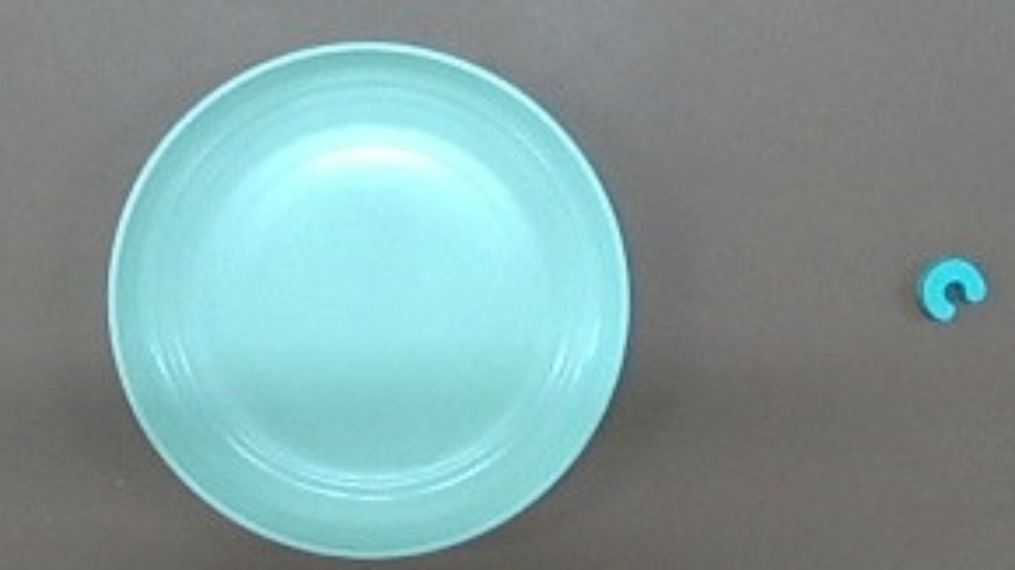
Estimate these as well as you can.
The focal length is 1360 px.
the green plate at 369,274 width, estimated (mm)	197
